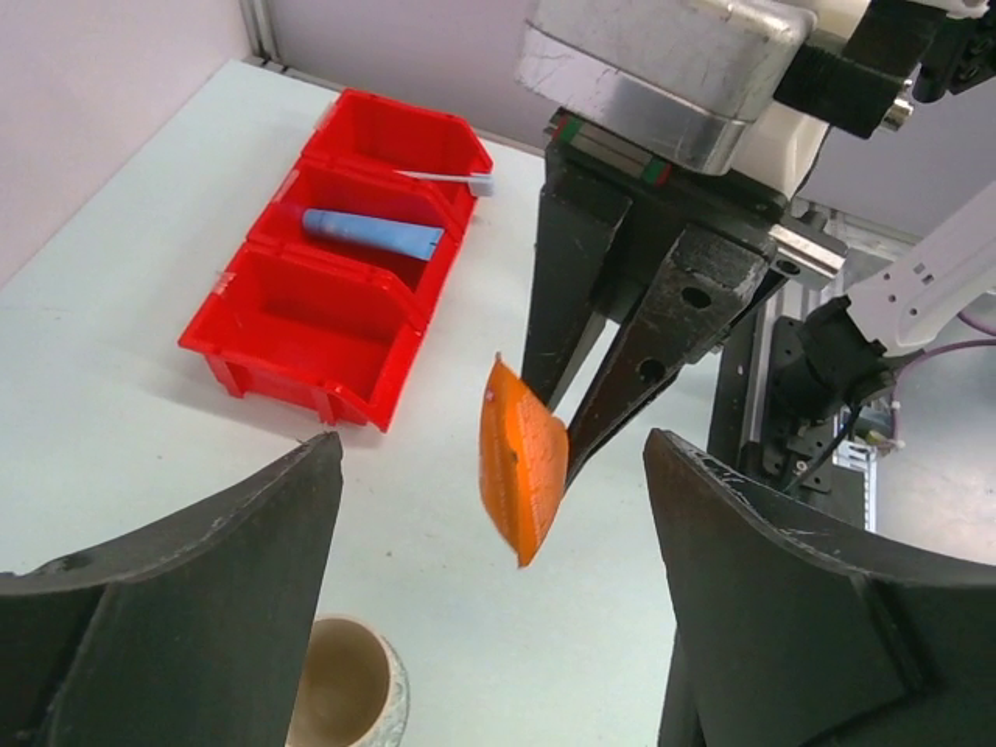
From the fingertips, the distance to the beige cup comes to 37.9 centimeters.
